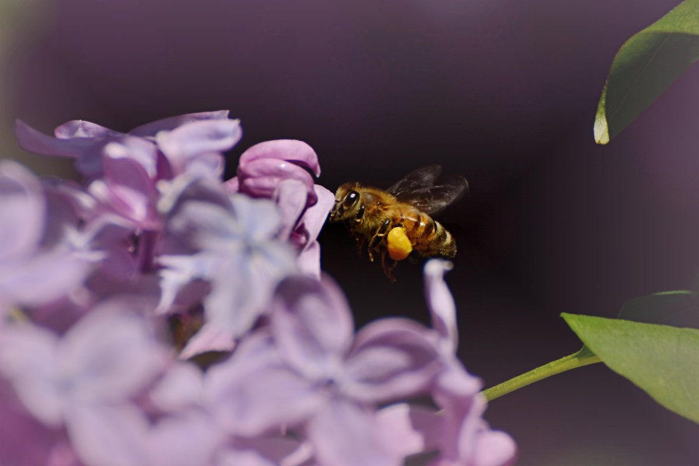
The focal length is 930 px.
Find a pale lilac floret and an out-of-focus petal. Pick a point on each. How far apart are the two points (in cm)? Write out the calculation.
Pale lilac floret: at (159, 136), depth ≈ 9.2 cm
Out-of-focus petal: at (257, 391), depth ≈ 7.9 cm
Gap in the image plane ≈ 2.5 cm
Depth gap = 9.2 - 7.9 = 1.3 cm
Distance = √(gap in the image plane² + depth gap²) = √(2.5² + 1.3²) = 2.8 cm
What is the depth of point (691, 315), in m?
0.131
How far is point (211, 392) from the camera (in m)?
0.078
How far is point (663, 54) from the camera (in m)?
0.129
